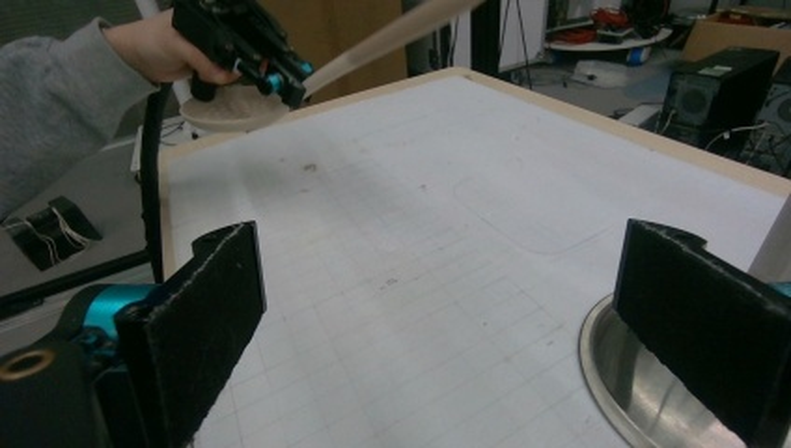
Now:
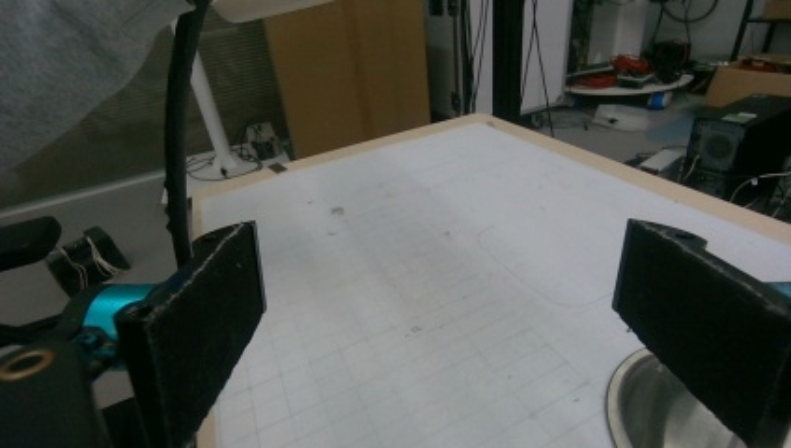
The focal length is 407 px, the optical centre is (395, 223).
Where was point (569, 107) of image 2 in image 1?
[549, 64]
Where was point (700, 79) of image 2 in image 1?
[678, 33]
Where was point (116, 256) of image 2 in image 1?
[86, 226]
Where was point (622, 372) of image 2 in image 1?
[594, 314]
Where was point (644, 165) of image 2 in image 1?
[622, 120]
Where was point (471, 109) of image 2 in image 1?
[448, 63]
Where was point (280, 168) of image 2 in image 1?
[250, 127]
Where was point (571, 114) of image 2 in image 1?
[551, 71]
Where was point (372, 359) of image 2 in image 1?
[347, 312]
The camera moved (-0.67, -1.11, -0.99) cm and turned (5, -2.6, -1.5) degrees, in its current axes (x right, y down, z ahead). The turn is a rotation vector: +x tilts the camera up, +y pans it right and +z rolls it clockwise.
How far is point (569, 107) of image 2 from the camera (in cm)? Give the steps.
Same point in image 1: (549, 64)
Lens distortion: small
With the camera's turn undone = (549, 64) rotated by (-5, 2.6, 1.5) degrees = (569, 105)
Parallax in y = 105 - 107 = -2 px, too small to triangulate
Depth ≈ 305.6 cm
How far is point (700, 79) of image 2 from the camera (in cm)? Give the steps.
Same point in image 1: (678, 33)
Lens distortion: small
With the camera's turn undone = (678, 33) rotated by (-5, 2.6, 1.5) degrees = (700, 77)
Parallax in y = 77 - 79 = -2 px, too small to triangulate
Depth ≈ 294.6 cm
